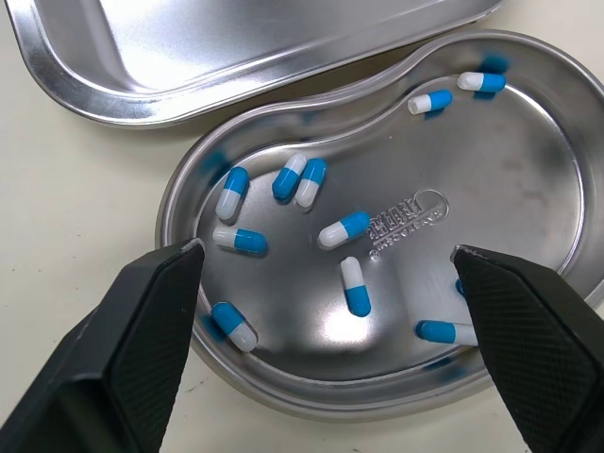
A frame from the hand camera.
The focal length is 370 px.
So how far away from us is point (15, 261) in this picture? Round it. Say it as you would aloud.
Fourteen centimetres.
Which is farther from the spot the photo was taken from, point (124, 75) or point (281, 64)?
Point (124, 75).
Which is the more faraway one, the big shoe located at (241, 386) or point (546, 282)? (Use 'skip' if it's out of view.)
skip
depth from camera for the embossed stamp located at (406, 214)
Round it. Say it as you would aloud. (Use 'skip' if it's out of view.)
Fifteen centimetres.
